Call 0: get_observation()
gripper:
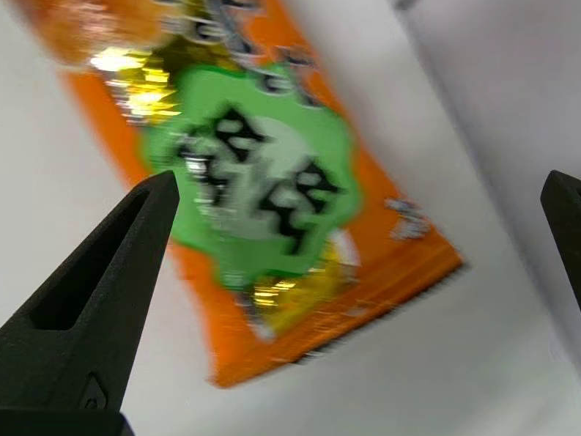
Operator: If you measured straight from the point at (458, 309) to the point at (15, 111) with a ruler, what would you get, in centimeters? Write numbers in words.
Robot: twenty-eight centimetres
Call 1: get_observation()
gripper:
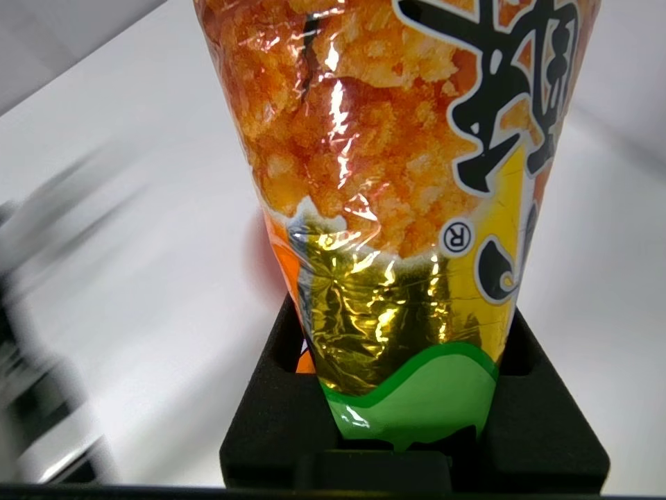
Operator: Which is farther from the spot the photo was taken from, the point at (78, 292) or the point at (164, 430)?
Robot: the point at (78, 292)
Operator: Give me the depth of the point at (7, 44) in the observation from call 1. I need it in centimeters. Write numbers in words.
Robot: sixty-eight centimetres
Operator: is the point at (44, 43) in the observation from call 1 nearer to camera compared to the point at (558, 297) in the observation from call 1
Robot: no
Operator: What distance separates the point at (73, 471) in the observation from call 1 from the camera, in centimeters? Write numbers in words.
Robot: forty-four centimetres
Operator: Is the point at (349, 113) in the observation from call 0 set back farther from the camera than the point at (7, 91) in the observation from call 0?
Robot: yes
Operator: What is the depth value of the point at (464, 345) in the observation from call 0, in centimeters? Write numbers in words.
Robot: thirty-one centimetres
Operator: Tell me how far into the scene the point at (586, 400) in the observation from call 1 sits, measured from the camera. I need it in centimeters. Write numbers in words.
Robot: thirty-eight centimetres
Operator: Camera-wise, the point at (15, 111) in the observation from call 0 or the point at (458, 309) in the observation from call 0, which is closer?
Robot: the point at (15, 111) in the observation from call 0
